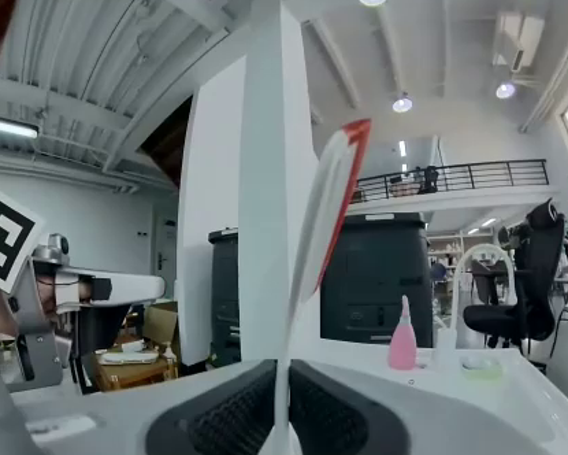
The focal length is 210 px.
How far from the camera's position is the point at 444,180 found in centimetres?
466.9

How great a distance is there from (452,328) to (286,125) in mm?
809

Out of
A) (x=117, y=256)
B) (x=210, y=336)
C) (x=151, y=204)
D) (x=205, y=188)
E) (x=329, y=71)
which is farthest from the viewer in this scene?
(x=329, y=71)

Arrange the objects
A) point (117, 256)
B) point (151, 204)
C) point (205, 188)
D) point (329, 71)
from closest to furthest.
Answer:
point (205, 188)
point (117, 256)
point (151, 204)
point (329, 71)

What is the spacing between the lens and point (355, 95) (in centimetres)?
498.5

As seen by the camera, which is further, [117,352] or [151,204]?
[151,204]

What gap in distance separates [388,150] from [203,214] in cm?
608.4

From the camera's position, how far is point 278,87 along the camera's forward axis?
731 mm

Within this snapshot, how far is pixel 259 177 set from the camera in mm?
702

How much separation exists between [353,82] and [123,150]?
17.423ft

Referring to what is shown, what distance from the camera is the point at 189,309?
1.221 metres

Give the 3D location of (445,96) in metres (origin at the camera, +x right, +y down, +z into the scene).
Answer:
(4.405, -3.762, 4.457)

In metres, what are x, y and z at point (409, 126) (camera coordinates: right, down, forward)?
(3.481, -2.898, 5.076)

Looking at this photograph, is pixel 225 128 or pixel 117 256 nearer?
pixel 225 128

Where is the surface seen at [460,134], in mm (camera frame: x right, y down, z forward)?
(4752, -2660, 4459)

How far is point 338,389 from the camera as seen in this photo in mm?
65

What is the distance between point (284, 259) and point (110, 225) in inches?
153.23

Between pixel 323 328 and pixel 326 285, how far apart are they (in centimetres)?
20.8

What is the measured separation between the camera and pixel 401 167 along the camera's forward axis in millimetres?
5728

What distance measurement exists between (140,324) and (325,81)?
20.004 feet

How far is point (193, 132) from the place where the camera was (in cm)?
145.0

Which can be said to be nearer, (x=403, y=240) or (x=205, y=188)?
(x=403, y=240)

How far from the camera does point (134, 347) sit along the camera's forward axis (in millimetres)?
771
